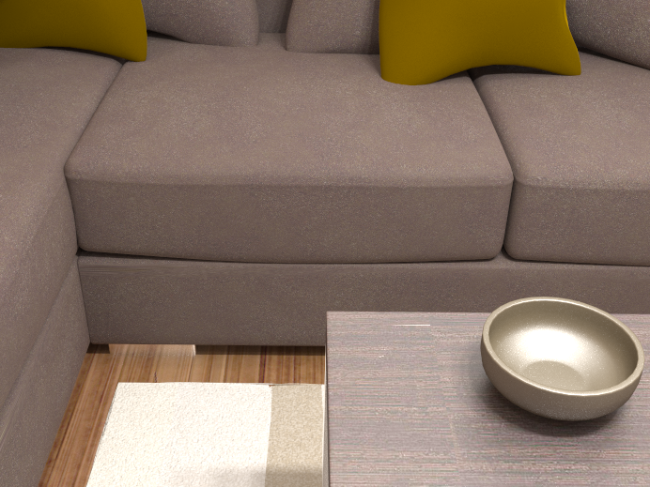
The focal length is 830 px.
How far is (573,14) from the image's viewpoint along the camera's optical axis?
2.35 metres

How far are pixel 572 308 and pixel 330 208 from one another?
727 millimetres

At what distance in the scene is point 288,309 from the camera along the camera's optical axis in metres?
2.01

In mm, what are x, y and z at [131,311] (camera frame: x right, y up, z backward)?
(-469, -166, -2007)

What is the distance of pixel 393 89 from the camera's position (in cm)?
215

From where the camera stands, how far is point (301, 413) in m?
1.94

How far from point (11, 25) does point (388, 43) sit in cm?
105

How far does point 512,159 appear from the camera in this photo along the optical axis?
1908 mm

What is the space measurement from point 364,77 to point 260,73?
0.91 feet

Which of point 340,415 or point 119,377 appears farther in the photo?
point 119,377

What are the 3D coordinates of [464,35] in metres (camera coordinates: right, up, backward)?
(0.36, 0.54, -2.17)

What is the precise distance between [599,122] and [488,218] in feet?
1.29

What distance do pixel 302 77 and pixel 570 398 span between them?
1.34m

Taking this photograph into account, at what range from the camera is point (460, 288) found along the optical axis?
1981 millimetres

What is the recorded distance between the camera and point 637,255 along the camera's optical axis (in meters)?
1.93

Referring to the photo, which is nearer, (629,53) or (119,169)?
(119,169)

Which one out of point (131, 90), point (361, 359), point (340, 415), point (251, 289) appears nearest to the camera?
point (340, 415)

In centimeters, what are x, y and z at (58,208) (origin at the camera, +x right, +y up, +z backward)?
(-57, 7, -177)

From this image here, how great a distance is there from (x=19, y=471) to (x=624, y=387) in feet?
3.61

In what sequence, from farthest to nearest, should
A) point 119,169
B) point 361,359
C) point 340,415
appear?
point 119,169 → point 361,359 → point 340,415

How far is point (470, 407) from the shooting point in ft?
3.81

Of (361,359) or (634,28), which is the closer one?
(361,359)

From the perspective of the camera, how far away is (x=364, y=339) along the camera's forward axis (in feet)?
4.22
